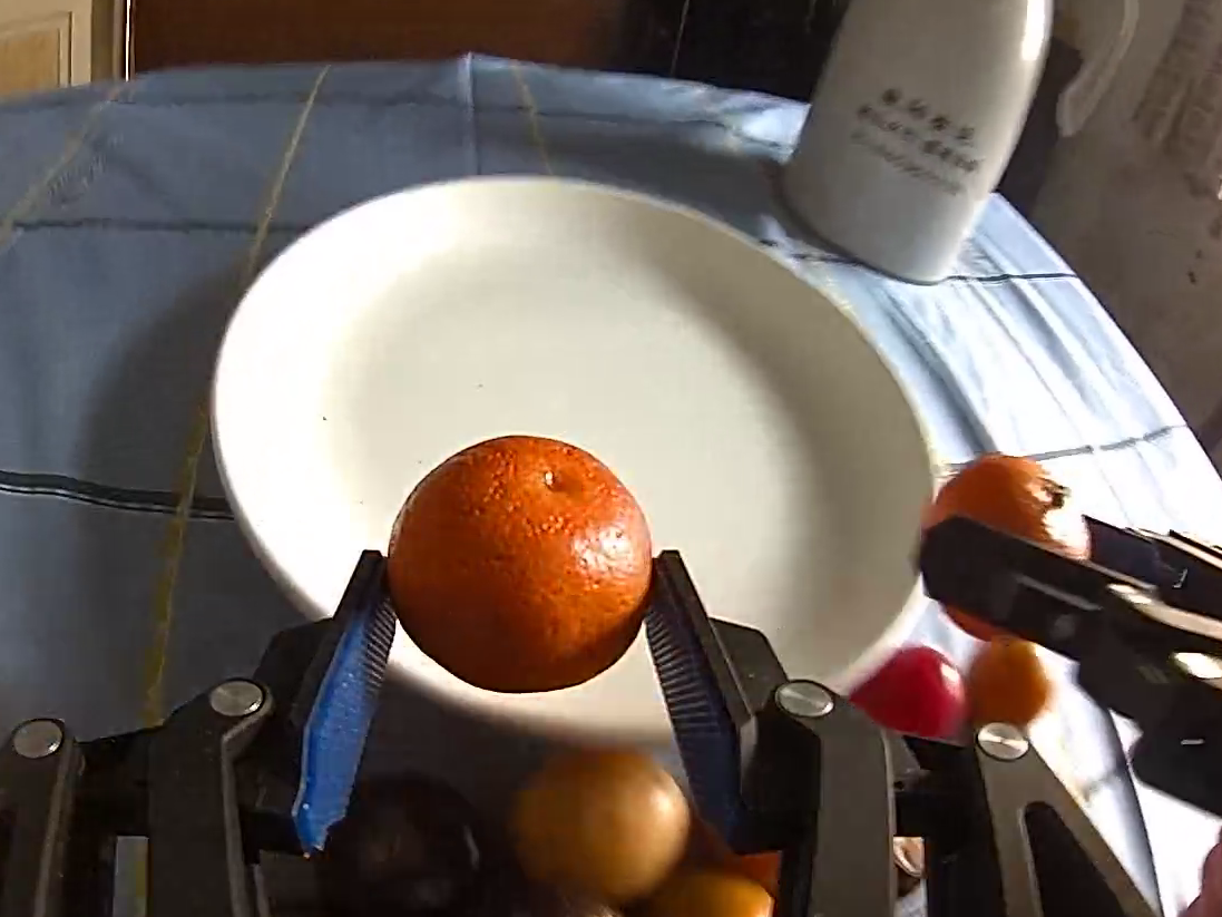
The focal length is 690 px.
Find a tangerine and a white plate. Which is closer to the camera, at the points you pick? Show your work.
Tangerine: at (518, 564), depth: about 10.0 cm
White plate: at (438, 318), depth: about 27.7 cm
Depths: 10.0 < 27.7
Closer: tangerine
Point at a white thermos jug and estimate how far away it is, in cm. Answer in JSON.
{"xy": [927, 86], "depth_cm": 31.4}
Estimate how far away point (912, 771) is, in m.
0.066
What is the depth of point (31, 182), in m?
0.325
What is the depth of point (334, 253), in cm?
26.5
